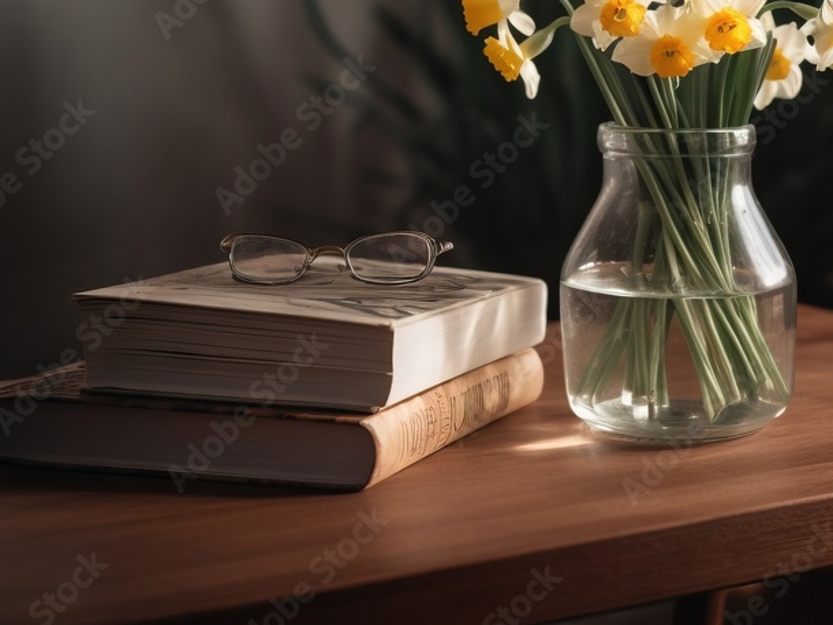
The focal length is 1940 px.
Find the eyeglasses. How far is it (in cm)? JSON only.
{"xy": [357, 258], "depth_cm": 120.9}
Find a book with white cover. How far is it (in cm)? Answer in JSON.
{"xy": [303, 336], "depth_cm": 106.0}
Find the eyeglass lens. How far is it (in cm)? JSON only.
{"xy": [391, 257], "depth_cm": 120.0}
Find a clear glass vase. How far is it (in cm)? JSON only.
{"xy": [679, 292], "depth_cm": 110.7}
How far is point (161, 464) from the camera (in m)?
1.068
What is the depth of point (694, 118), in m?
1.137
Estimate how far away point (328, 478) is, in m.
1.046
